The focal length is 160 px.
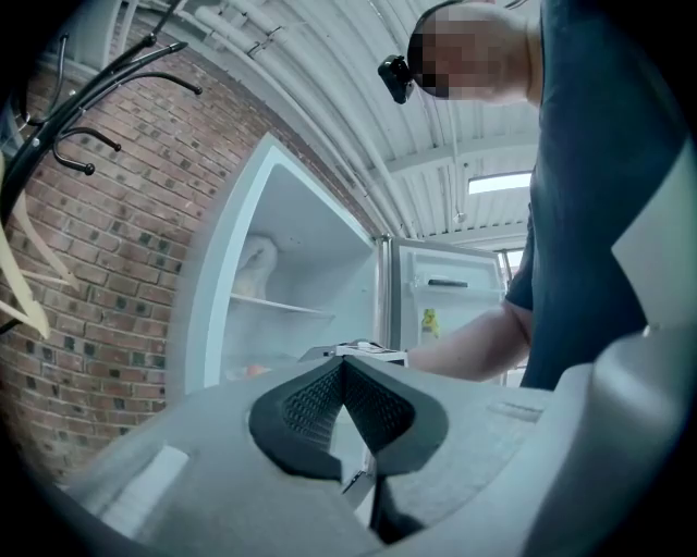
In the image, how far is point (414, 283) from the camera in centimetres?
47.8

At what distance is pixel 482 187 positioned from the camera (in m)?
1.27

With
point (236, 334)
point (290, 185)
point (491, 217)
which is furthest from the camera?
point (491, 217)

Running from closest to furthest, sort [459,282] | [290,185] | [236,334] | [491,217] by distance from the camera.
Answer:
[290,185] → [459,282] → [236,334] → [491,217]

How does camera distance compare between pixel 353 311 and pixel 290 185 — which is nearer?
pixel 290 185

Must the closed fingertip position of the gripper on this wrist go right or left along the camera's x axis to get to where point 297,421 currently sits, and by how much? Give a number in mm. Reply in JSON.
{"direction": "left", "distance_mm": 33}

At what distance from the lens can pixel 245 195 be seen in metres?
0.19

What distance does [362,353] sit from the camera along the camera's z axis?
197 mm

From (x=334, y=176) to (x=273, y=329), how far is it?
151.0 cm

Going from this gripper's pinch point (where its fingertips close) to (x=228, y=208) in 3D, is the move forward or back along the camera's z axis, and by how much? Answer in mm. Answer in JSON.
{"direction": "forward", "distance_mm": 61}

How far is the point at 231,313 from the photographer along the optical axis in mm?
520

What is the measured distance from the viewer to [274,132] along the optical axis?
2.837 ft

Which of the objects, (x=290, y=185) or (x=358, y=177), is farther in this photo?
(x=358, y=177)

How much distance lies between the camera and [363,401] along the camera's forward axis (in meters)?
0.08

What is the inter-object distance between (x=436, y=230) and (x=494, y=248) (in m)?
1.29

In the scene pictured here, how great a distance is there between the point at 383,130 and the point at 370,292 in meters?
1.70

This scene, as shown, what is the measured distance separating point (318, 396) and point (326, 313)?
0.54 m

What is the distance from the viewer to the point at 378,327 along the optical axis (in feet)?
1.62

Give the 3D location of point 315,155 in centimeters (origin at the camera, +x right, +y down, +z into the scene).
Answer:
(-29.0, -108.5, 124.9)

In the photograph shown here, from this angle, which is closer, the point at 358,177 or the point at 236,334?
the point at 236,334

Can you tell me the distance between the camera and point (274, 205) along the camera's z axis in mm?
340

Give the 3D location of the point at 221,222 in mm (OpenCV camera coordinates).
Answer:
(-153, -66, 165)

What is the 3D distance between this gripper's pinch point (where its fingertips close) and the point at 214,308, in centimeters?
16.1

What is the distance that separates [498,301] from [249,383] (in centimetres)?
72.1

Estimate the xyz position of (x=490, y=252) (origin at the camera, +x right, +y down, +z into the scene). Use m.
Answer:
(0.578, -0.097, 0.540)

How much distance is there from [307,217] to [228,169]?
67.5 centimetres

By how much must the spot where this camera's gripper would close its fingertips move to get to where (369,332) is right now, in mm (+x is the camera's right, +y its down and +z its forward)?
(62, 126, 402)
